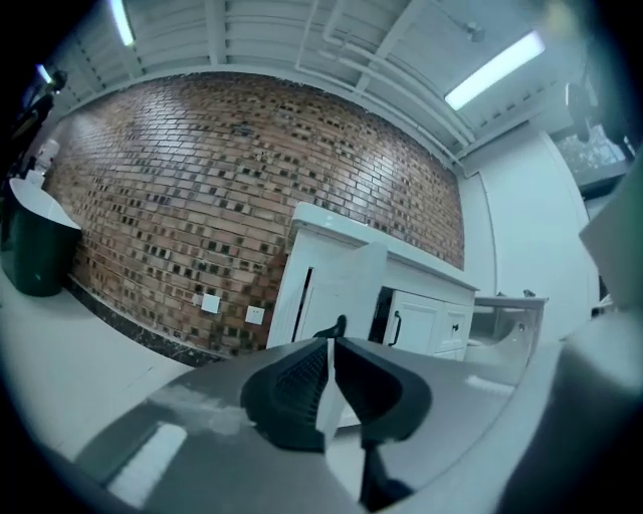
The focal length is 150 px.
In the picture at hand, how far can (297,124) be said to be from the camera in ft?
2.950

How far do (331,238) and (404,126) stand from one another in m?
1.861

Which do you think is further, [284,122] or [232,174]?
[284,122]

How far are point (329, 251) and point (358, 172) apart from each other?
2.922 feet

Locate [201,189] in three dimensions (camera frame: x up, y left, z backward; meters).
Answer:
(0.404, 0.708, -0.687)

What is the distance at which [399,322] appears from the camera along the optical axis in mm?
429

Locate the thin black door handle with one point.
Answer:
(336, 326)

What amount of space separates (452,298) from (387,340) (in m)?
0.423

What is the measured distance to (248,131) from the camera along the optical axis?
2.596 ft

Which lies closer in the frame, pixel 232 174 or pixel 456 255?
pixel 232 174

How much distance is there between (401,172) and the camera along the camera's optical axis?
1.138 m

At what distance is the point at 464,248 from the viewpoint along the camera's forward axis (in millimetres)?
1362

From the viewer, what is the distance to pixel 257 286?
2.415 ft

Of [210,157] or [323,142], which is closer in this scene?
[210,157]

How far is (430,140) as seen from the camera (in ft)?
4.292

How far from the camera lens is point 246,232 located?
0.748 m

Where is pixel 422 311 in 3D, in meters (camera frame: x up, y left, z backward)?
(-0.195, -0.362, -0.487)

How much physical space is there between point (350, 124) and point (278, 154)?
2.377 feet
